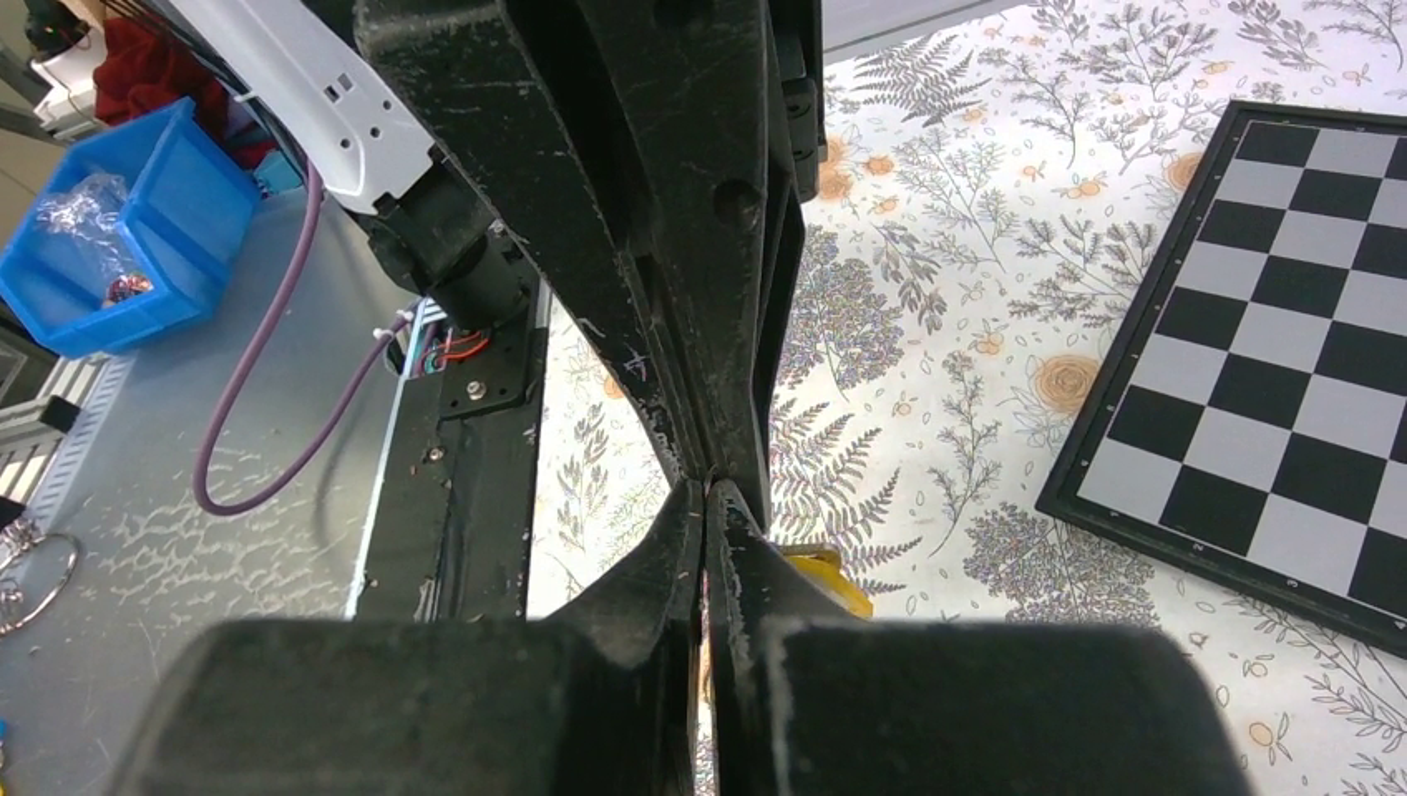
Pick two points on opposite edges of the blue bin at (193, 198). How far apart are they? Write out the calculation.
Physical size ≈ 24.9 cm
Edge pixels: (22, 322), (232, 162)
Size in pixels = √((232 − 22)² + (322 − 162)²) = 264 px
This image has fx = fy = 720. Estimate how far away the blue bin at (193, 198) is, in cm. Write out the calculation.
Distance = focal length × physical size / size in pixels = 720 × 24.9 / 264 = 67.9 cm
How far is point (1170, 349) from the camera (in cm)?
37.5
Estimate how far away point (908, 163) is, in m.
0.54
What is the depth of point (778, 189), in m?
0.15
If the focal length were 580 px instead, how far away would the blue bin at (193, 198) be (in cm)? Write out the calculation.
Distance = focal length × physical size / size in pixels = 580 × 24.9 / 264 = 54.7 cm
